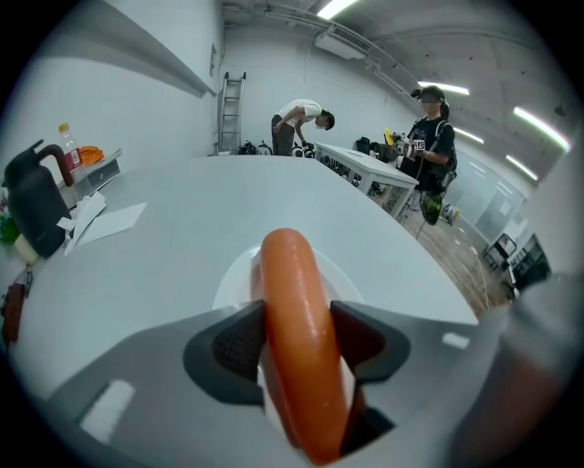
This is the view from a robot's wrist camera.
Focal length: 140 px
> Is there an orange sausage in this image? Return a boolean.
True
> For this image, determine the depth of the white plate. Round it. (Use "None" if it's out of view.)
Roughly 11 cm.
